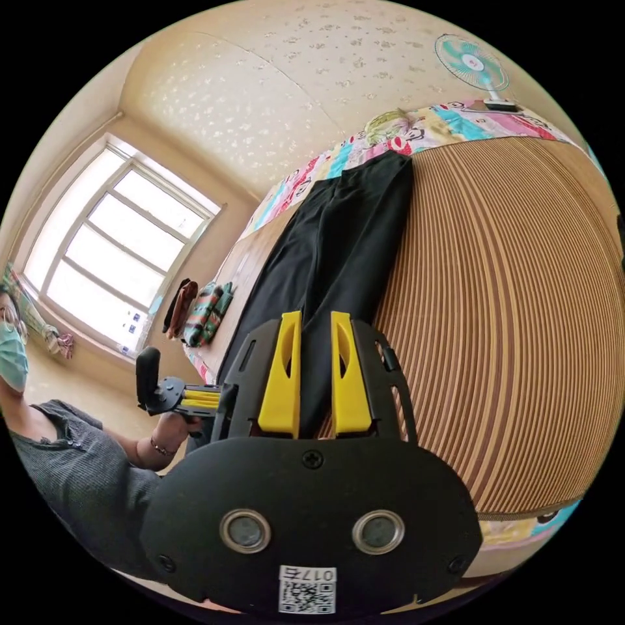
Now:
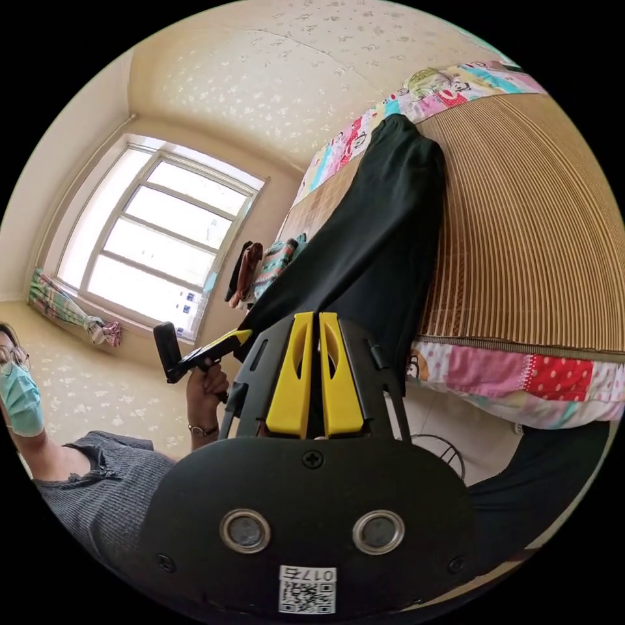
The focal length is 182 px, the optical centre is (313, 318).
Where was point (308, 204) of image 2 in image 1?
[247, 245]
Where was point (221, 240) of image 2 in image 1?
[171, 263]
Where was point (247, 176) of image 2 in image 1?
[205, 200]
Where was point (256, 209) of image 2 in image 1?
[208, 236]
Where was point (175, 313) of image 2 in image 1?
[121, 332]
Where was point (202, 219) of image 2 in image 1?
[156, 238]
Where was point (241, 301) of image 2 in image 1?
[174, 337]
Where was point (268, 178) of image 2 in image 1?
[225, 204]
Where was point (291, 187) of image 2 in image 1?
[245, 216]
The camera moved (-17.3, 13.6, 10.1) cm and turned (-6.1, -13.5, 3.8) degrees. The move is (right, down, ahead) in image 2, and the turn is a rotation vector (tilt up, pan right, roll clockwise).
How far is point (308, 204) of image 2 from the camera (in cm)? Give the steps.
Match in image 1: (247, 245)
Lens distortion: too large to triangulate
Estimated depth ≈ 95.8 cm
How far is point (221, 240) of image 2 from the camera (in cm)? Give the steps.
Match in image 1: (171, 263)
Lens distortion: too large to triangulate
Estimated depth ≈ 163.1 cm
